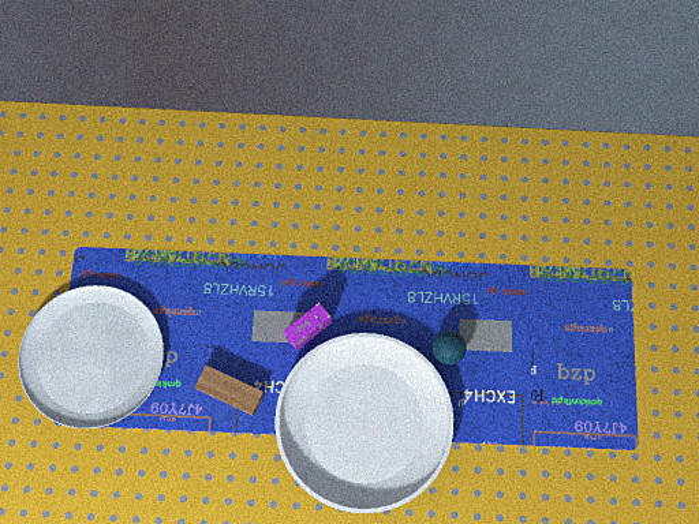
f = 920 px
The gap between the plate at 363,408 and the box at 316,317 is 1.5cm.
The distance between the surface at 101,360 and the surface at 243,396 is 17.9cm.
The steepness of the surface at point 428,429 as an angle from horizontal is 17 degrees.
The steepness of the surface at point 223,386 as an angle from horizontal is 0 degrees.
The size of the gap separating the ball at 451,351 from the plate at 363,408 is 1.0cm.
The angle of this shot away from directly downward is 16 degrees.
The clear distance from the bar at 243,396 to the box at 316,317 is 6.3cm.
